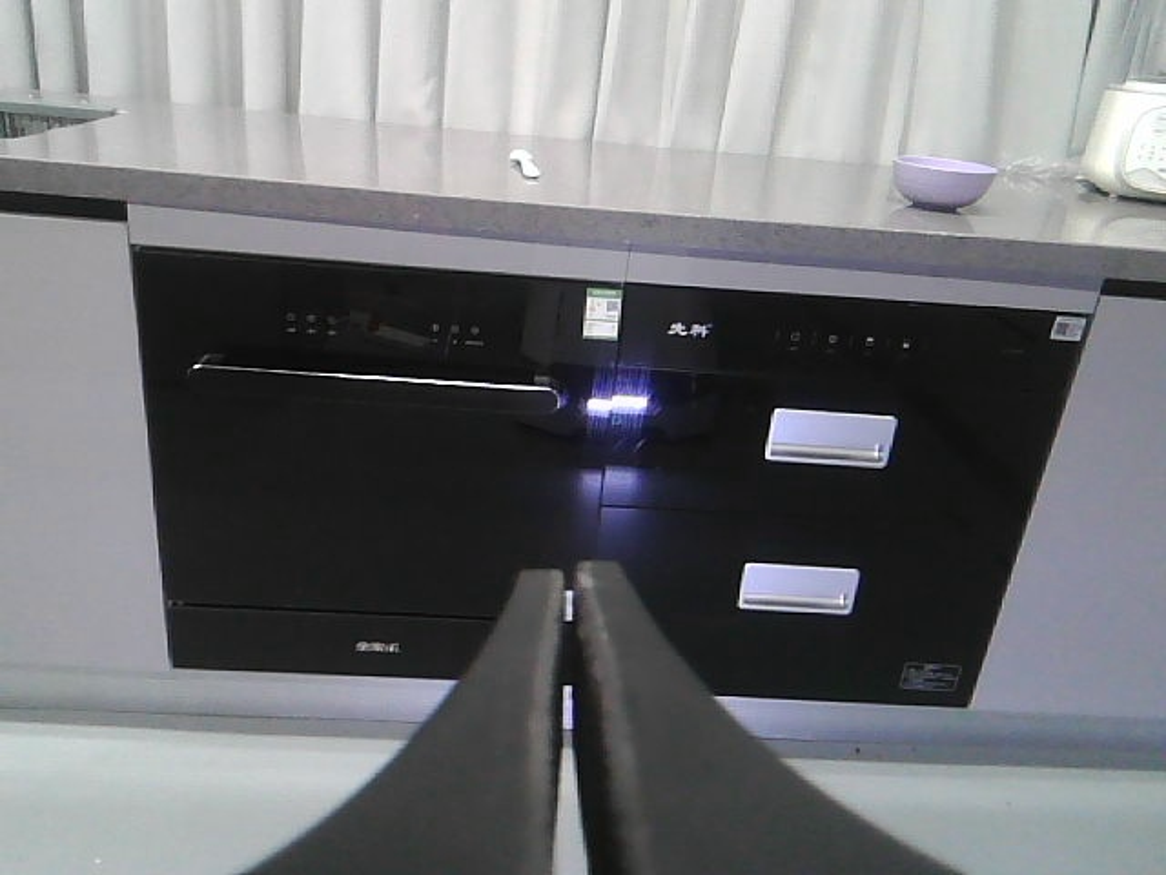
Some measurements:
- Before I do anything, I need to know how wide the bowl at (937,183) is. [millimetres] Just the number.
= 61
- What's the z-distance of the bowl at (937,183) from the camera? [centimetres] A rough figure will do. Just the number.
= 116
